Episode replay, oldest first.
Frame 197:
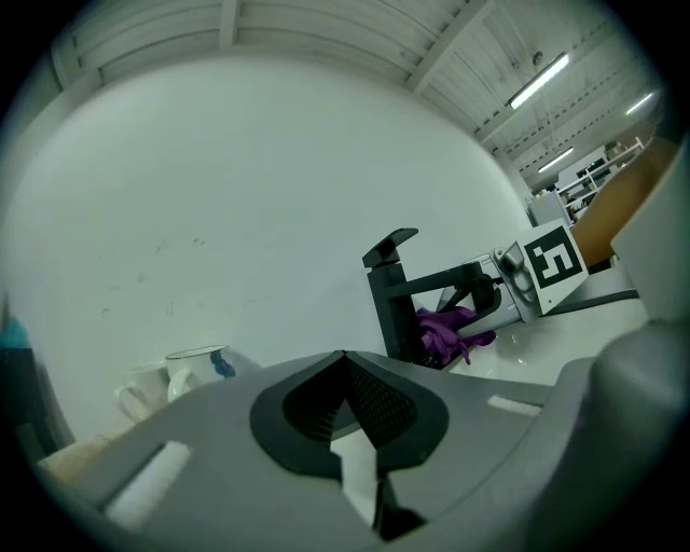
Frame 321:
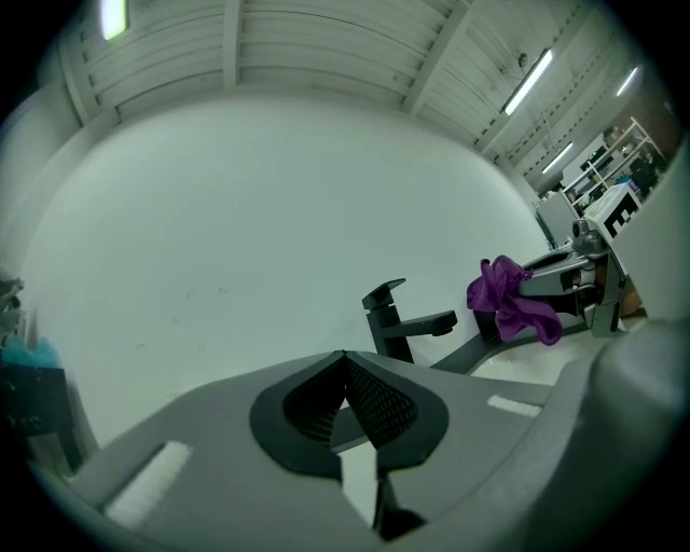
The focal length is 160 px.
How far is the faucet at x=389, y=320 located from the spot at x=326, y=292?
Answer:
13.1 centimetres
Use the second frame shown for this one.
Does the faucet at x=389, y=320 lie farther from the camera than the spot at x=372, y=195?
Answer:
No
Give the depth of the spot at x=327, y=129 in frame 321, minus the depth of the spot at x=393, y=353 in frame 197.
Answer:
36.0 centimetres
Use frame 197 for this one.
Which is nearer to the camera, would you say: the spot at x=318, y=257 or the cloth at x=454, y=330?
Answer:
The cloth at x=454, y=330
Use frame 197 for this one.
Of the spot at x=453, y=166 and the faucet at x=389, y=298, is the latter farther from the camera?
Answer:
No
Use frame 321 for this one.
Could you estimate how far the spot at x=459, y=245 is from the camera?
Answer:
48.1 centimetres
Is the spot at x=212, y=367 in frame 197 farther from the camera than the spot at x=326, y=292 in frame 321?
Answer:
No
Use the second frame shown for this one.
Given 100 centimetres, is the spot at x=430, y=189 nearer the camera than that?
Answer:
Yes
